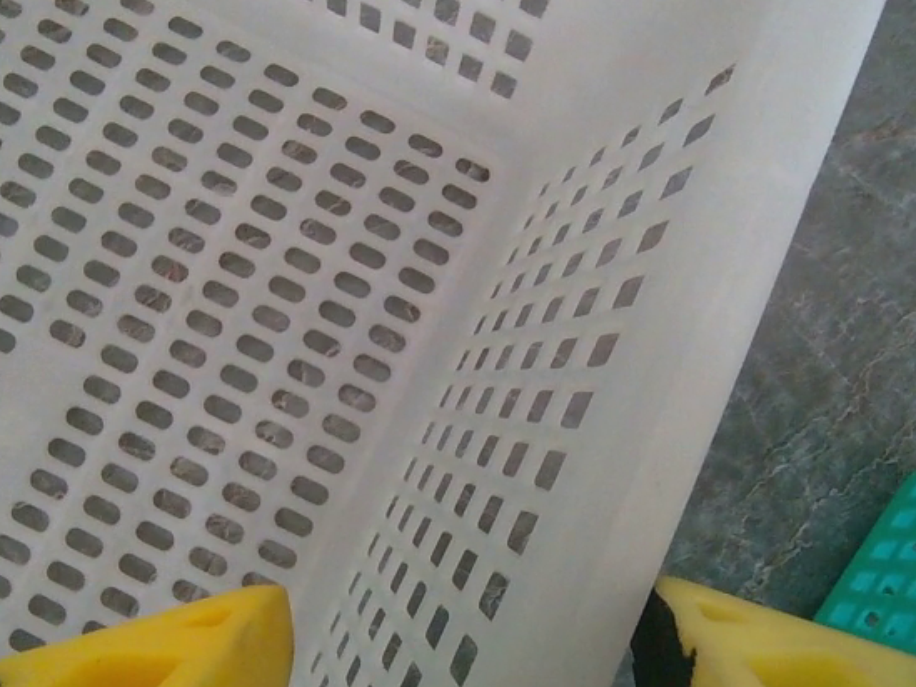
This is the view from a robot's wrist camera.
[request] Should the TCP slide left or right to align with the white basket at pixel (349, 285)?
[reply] left
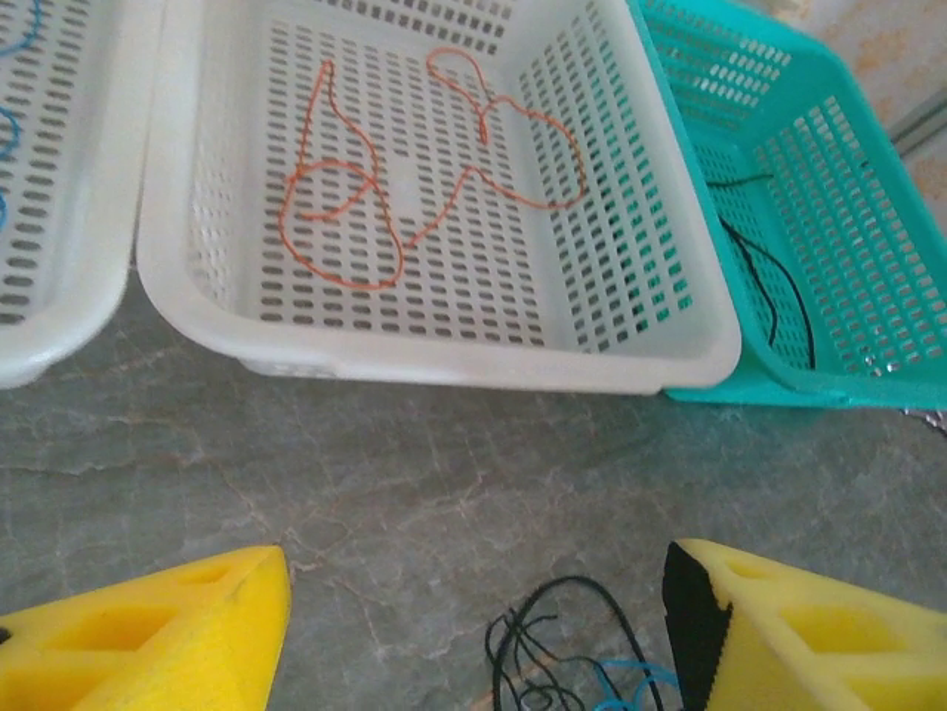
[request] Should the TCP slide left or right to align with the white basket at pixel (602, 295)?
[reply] right
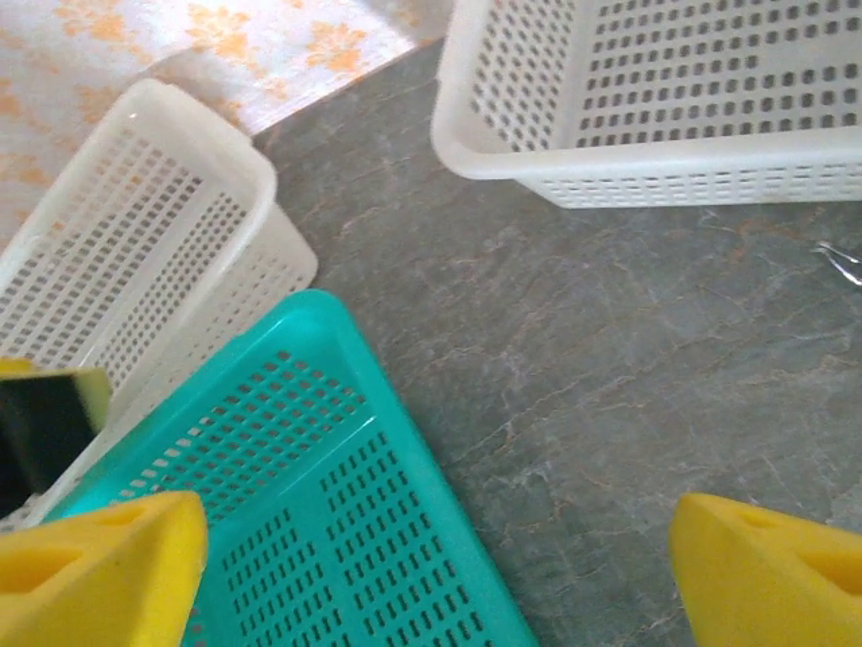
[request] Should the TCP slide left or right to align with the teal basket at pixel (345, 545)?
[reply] left
